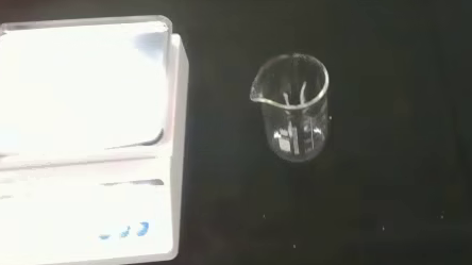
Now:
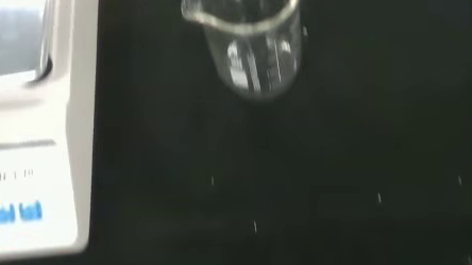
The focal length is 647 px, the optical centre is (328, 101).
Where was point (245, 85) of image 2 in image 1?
[288, 149]
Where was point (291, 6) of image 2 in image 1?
[321, 95]
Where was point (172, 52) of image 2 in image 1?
[237, 131]
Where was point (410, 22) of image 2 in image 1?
[405, 112]
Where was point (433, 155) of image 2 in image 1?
[420, 202]
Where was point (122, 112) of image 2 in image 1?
[202, 170]
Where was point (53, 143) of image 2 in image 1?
[161, 181]
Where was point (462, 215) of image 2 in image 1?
[441, 243]
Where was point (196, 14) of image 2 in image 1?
[259, 99]
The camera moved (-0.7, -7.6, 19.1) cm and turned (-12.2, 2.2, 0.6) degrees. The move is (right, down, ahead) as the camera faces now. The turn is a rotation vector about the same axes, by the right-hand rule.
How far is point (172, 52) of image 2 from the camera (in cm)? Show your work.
Match in image 1: (237, 131)
Lens distortion: small
Corrected for the turn = (237, 131) rotated by (12.2, -2.2, -0.6) degrees = (210, -7)
Disparity in y = -7 - 52 = -59 px
Pixels from centre = -7 - 101 = -108 px
Depth = (focal length · move down - pixels from centre · move ahead) / disparity = (647 · (-7.6) - (-108) · 19.1) / (-59) = (-4917.2 - (-2062.8)) / (-59) = -2854.4 / (-59) = 48.4 cm
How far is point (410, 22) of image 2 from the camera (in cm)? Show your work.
Match in image 1: (405, 112)
Lens distortion: small
Corrected for the turn = (405, 112) rotated by (12.2, -2.2, -0.6) degrees = (380, -28)
Disparity in y = -28 - 22 = -50 px
Pixels from centre = -28 - 101 = -129 px
Depth = (focal length · move down - pixels from centre · move ahead) / disparity = (647 · (-7.6) - (-129) · 19.1) / (-50) = (-4917.2 - (-2463.9)) / (-50) = -2453.3 / (-50) = 49.1 cm
